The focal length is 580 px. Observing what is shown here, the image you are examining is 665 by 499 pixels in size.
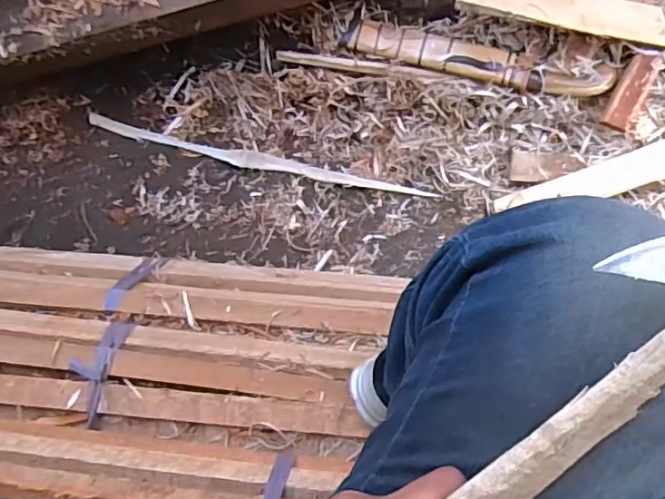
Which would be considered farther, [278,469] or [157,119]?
[157,119]

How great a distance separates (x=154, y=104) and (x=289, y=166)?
0.293m

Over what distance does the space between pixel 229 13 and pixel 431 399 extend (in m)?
0.827

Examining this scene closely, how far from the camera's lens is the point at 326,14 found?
3.401ft

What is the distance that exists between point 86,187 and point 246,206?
0.931 ft

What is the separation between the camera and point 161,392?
0.700m

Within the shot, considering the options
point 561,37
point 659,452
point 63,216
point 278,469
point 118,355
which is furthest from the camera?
point 63,216

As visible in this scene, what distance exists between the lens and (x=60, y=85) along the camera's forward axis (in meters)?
1.122

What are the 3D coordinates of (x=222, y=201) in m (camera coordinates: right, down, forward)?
(-0.190, -0.086, 1.053)

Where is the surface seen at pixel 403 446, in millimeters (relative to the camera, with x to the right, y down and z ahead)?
(37, 101, 300)

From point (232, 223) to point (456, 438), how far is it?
0.803 metres

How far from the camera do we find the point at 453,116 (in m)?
1.010

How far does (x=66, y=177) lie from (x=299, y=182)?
0.419 metres

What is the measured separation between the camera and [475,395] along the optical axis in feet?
0.873

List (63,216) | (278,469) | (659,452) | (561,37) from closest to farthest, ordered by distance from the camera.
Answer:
(659,452) < (278,469) < (561,37) < (63,216)

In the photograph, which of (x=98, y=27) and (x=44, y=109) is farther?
(x=44, y=109)

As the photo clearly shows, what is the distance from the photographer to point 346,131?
1.073 m

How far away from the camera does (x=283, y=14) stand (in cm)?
107.0

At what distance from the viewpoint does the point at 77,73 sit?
1.125 meters

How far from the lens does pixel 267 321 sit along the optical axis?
0.772m

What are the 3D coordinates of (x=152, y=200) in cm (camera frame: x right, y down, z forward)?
(-31.2, -8.7, 106.0)

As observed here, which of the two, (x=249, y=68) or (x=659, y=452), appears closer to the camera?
(x=659, y=452)

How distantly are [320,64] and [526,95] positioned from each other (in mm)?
369
